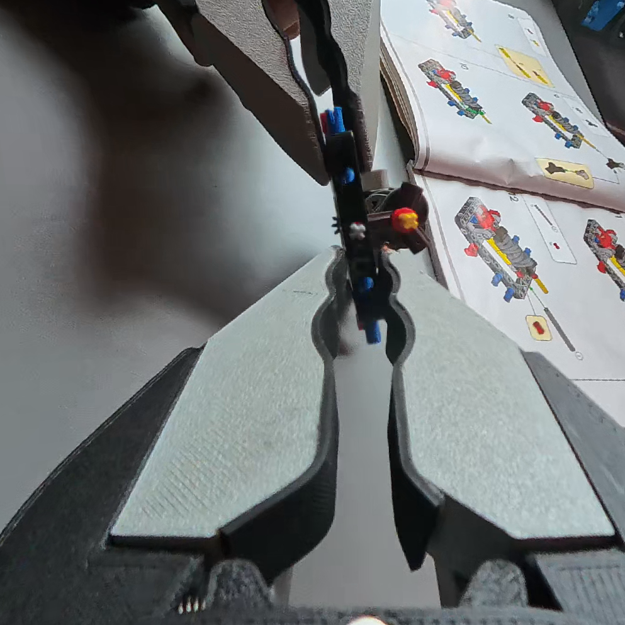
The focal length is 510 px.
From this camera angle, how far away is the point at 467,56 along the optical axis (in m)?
0.38

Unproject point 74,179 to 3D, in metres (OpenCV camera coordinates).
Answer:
(-0.095, -0.055, 0.217)

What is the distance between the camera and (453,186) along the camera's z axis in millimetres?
289

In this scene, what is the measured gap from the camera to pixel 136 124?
243mm

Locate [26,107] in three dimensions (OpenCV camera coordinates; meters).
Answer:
(-0.120, -0.088, 0.229)

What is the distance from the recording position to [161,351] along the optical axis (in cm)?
19.1

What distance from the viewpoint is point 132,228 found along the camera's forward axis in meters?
0.21

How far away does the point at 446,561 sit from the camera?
0.235 ft

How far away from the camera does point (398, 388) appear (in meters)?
0.09

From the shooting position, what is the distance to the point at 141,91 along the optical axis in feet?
0.84

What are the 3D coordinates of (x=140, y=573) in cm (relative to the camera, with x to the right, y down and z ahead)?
(-2.0, 3.1, 6.3)

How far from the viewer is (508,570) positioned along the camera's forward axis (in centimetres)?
5.8
